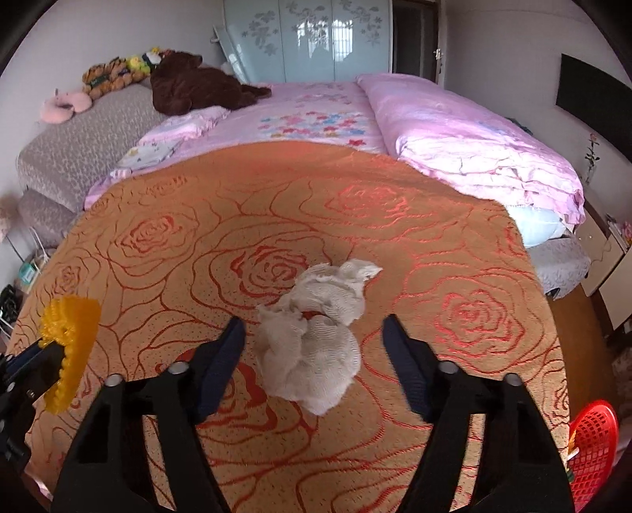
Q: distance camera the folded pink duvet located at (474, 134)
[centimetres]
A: Depth: 47.7 cm.
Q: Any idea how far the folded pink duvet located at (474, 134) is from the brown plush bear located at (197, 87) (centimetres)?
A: They're about 134.2 cm apart.
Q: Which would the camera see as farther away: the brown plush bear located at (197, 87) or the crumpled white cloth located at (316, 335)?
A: The brown plush bear, I'd say.
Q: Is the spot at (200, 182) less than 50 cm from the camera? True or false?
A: true
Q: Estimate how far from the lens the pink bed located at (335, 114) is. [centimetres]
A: Depth: 88.0 cm.
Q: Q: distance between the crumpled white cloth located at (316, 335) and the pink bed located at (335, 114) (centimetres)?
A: Somewhere around 100.6 cm.
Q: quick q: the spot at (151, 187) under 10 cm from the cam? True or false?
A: false
